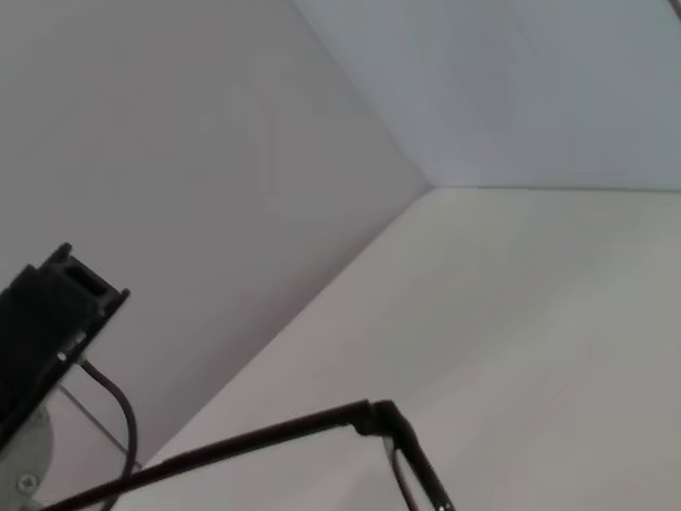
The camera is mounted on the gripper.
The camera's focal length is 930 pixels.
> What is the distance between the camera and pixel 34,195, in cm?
82.6 cm or so.
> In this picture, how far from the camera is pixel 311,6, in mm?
I'd say 824 mm.
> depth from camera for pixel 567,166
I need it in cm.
Its depth is about 71.9 cm.
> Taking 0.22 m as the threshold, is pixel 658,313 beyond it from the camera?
yes
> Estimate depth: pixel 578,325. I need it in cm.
The depth is 59.0 cm.
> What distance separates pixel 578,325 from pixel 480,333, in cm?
It's about 7.8 cm.
